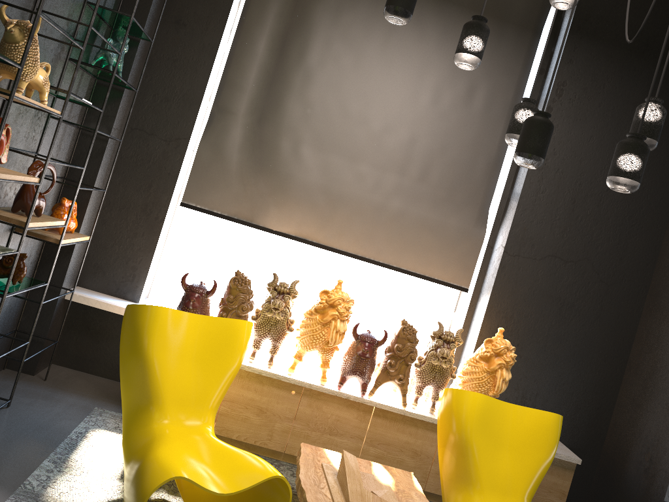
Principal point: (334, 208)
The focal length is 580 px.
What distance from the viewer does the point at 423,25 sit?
423 cm

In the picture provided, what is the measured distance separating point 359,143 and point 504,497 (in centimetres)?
242

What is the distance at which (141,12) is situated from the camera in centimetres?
377

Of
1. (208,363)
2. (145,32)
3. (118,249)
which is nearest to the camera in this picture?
(208,363)

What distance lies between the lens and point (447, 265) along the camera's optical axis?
4.24 m

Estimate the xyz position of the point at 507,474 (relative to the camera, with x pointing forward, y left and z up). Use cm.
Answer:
(290, -87, -133)

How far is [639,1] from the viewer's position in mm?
4136

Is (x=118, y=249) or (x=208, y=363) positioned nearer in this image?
(x=208, y=363)

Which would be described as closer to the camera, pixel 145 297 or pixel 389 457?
pixel 389 457

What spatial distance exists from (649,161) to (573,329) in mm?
1321

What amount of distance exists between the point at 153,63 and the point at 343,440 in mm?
2828

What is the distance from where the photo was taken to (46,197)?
3.52 m

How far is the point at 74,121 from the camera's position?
11.7 ft

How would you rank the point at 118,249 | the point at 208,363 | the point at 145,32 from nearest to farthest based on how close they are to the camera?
the point at 208,363
the point at 145,32
the point at 118,249

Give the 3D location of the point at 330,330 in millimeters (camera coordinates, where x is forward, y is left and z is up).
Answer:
(3452, 21, -724)

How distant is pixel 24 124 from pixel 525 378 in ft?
11.6

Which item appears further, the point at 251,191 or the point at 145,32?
the point at 251,191

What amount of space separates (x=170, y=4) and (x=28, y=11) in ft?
6.38

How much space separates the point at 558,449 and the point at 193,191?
9.81 ft

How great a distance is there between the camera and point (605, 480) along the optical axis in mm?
3988

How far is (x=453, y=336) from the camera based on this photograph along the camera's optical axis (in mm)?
3575

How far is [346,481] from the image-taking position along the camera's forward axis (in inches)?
105

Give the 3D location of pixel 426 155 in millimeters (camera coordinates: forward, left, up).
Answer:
(4234, -673, 394)
